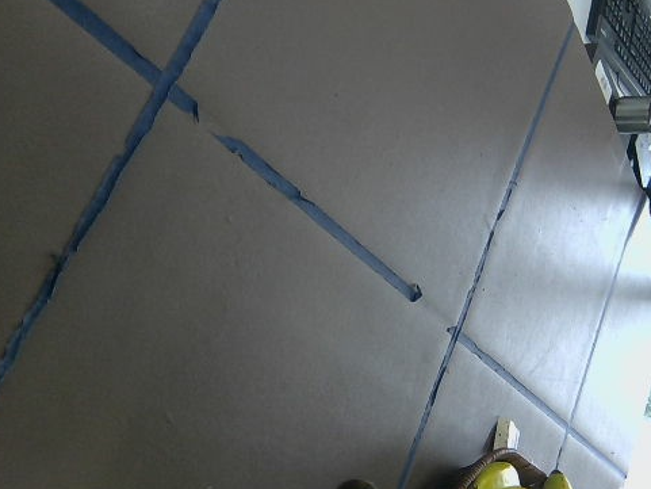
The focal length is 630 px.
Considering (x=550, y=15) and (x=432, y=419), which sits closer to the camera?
(x=432, y=419)

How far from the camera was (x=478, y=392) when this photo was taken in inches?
26.54

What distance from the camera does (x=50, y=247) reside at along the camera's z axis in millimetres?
309

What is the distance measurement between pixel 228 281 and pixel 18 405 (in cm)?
13.7

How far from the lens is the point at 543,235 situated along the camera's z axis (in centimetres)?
74.8

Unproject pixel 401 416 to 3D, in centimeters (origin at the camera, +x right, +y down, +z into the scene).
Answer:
(6.8, 15.5, 56.7)

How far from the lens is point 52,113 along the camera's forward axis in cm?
30.1

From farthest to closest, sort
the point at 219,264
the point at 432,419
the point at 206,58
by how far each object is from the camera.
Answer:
the point at 432,419
the point at 219,264
the point at 206,58

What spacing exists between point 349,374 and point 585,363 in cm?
55.9

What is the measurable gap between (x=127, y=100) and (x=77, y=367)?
14.1 cm

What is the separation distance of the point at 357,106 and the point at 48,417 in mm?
291

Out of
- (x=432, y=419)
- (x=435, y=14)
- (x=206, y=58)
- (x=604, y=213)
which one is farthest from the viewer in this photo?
(x=604, y=213)

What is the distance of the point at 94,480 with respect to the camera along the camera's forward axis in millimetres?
344

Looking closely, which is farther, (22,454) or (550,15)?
(550,15)

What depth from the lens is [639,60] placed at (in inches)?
46.02

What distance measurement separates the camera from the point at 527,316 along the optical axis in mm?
745

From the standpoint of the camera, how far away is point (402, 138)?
514 millimetres

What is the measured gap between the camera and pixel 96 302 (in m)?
0.331

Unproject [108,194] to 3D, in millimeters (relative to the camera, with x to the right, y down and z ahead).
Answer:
(-112, -26, 327)

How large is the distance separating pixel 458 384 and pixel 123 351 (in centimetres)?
38.9

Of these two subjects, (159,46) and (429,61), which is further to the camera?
(429,61)

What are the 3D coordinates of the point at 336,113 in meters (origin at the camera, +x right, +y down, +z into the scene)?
(0.008, -0.094, 0.450)

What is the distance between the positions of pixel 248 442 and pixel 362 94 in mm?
261
